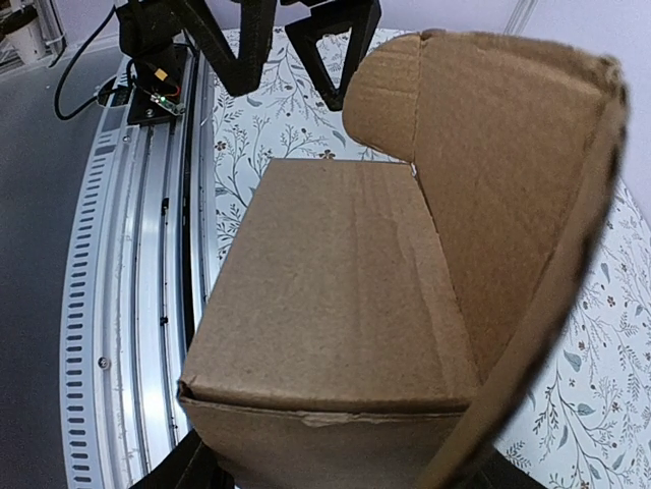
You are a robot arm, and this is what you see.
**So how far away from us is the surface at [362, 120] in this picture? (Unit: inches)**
Approx. 5.6 inches.

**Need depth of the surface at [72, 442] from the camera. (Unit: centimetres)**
Approx. 21.4 centimetres.

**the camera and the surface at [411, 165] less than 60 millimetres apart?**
No.

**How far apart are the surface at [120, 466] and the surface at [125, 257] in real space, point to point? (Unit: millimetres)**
Approx. 199 millimetres.

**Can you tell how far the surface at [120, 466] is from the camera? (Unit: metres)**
Approx. 0.215 metres.

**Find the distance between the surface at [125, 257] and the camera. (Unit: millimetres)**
Approx. 308 millimetres.

